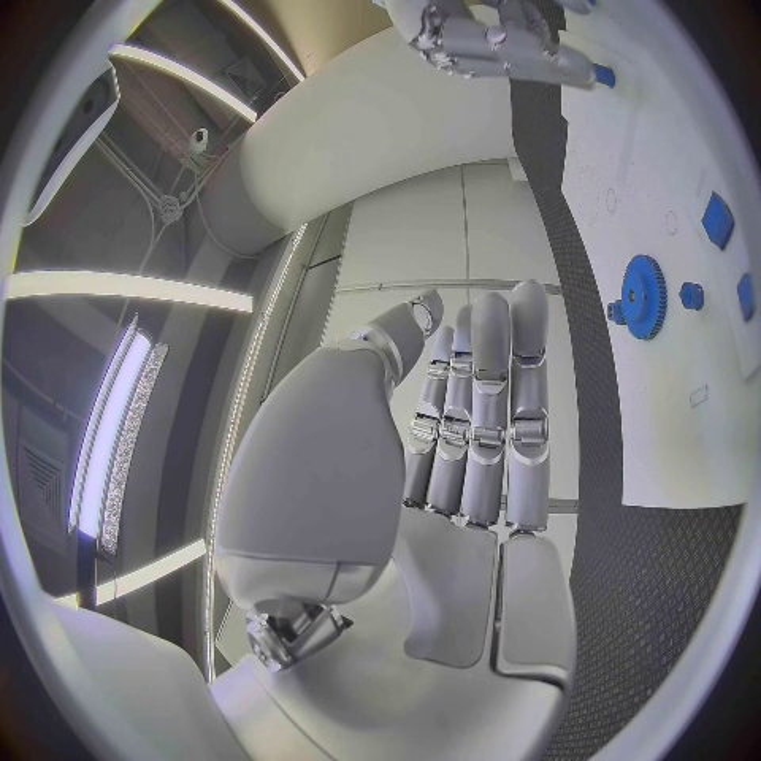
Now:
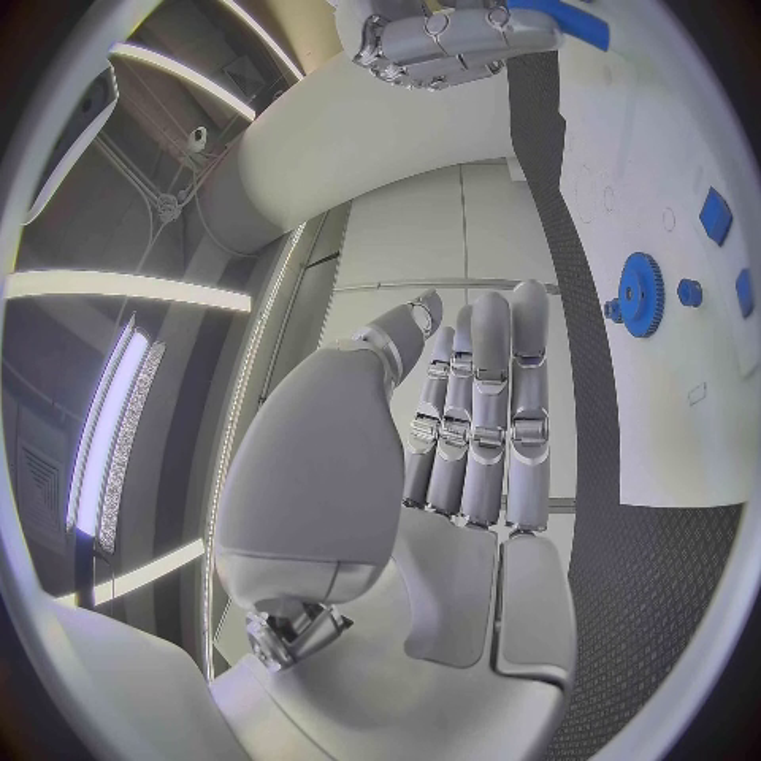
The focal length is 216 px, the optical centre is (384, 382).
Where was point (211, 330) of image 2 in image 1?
[213, 331]
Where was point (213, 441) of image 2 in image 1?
[214, 442]
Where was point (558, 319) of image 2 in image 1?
[559, 320]
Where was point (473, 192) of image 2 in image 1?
[474, 193]
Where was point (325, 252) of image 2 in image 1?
[327, 254]
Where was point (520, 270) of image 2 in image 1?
[521, 270]
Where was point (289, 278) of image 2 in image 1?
[290, 279]
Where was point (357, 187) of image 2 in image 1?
[358, 188]
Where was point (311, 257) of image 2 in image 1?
[312, 258]
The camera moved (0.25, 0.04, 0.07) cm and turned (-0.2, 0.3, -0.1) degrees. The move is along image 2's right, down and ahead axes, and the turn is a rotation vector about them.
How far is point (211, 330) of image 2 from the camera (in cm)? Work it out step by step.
Same point in image 1: (213, 331)
Lens distortion: too large to triangulate
Depth ≈ 125.7 cm
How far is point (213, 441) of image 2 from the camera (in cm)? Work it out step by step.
Same point in image 1: (214, 442)
Lens distortion: too large to triangulate
Depth ≈ 110.3 cm
